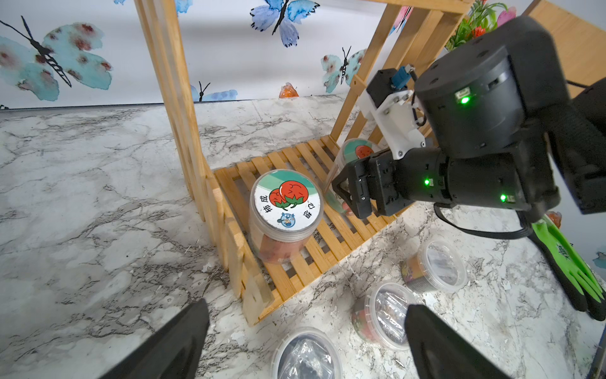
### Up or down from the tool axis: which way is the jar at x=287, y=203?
Down

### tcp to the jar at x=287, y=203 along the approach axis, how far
Around 140 millimeters

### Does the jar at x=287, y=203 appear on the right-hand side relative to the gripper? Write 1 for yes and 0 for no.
0

